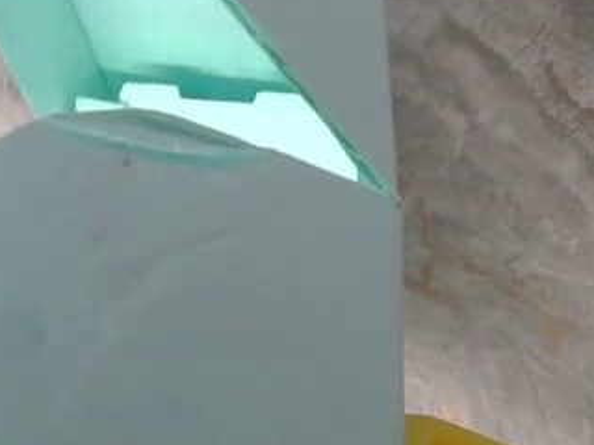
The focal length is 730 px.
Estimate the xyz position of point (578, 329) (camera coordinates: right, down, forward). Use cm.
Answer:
(10.3, 3.9, 25.8)

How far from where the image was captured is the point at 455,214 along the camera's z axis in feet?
0.874

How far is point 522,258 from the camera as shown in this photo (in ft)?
0.858

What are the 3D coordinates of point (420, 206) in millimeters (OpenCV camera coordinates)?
(46, -6, 269)

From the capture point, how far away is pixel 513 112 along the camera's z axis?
26.0cm

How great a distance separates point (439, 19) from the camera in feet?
0.866

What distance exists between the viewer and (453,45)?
0.863ft

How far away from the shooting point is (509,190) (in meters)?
0.261

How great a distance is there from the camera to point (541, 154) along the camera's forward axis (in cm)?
25.8

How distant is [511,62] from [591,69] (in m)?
0.029

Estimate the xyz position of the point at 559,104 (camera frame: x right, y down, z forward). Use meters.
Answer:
(0.096, -0.043, 0.256)

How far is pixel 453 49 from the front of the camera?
0.864 ft

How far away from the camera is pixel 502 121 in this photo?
261mm
